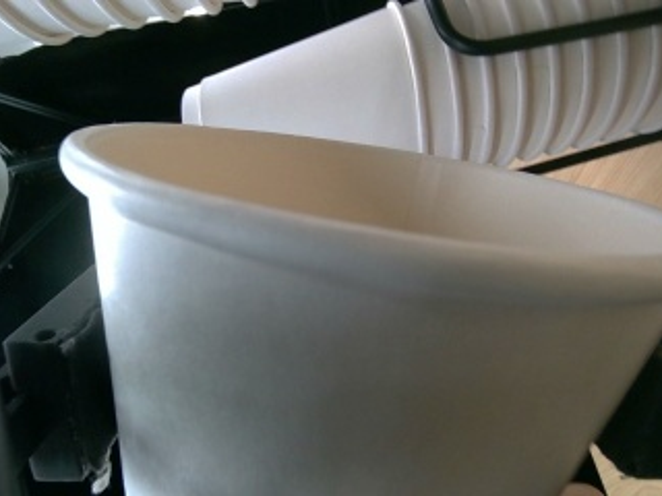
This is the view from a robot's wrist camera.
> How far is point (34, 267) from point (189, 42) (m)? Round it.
Roughly 0.86 meters in a straight line.
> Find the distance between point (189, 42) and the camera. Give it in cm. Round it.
It's about 133 centimeters away.
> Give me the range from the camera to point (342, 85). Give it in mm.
The camera is 196 millimeters from point (342, 85).
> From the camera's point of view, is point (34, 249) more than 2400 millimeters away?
No.
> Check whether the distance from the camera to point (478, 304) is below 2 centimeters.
No.
